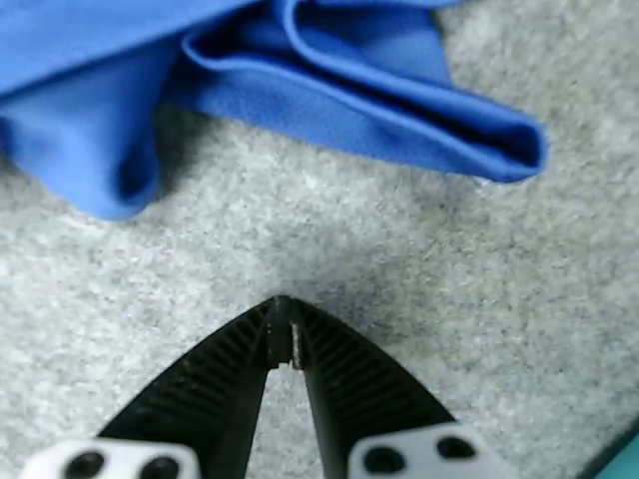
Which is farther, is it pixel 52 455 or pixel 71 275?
pixel 71 275

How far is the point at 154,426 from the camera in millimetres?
82

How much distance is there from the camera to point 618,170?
0.383 feet

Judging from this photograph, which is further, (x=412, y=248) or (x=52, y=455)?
(x=412, y=248)

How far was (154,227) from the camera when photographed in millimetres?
123

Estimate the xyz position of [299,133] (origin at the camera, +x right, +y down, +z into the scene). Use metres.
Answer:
(-0.002, -0.025, 0.112)

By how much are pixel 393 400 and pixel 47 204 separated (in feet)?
0.327

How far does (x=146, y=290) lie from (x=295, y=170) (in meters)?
0.055

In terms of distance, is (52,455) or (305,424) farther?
(305,424)

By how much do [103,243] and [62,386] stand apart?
0.051m

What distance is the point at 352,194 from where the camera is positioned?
12.0 centimetres

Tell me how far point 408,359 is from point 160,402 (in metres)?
0.077

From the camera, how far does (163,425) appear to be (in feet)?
0.270

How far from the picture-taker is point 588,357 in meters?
0.136

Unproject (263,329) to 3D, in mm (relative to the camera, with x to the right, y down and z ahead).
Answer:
(-11, 24, 113)

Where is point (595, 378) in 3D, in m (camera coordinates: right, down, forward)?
(0.088, 0.044, 0.138)

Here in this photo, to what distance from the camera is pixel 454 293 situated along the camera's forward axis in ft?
0.426

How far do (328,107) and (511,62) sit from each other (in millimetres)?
45

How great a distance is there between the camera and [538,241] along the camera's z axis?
0.124 m

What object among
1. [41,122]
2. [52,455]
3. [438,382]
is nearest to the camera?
[52,455]

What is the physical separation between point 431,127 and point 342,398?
59 mm

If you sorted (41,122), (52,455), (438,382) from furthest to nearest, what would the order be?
(438,382) > (41,122) > (52,455)

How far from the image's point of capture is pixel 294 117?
111 millimetres
